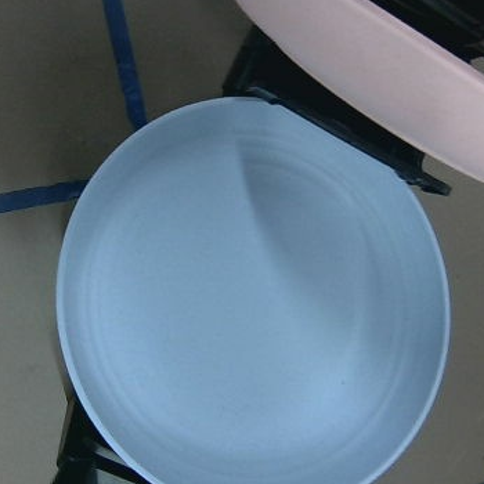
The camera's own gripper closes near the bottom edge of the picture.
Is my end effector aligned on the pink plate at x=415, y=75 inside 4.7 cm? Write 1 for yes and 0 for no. 0
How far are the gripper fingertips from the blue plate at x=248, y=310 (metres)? Looks like 0.185 m.
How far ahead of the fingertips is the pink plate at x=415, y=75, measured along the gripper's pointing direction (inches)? Roughly 1.4 in ahead of the tips.
